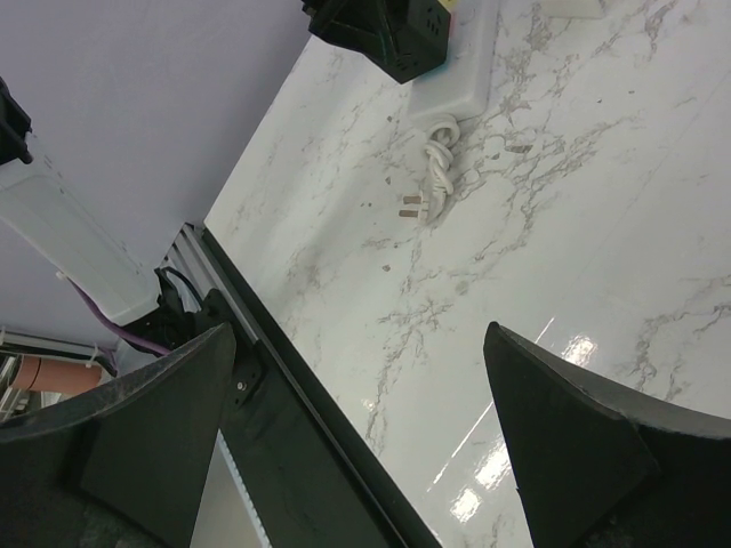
Input: what is the distance from camera to the spot at (249, 291) minus the distance to the spot at (616, 459)
Give it in inches.
Output: About 21.7 inches.
Input: Guess how far the spot at (660, 307) is from the lens. Give it in inches.
Output: The camera is 11.4 inches from the spot at (660, 307).
Input: Tell which is farther away: the spot at (635, 344) or the spot at (89, 373).
Output: The farther one is the spot at (89, 373).
Input: Is the spot at (71, 386) or is the spot at (722, 198) the farther one from the camera?
Output: The spot at (71, 386) sits farther back.
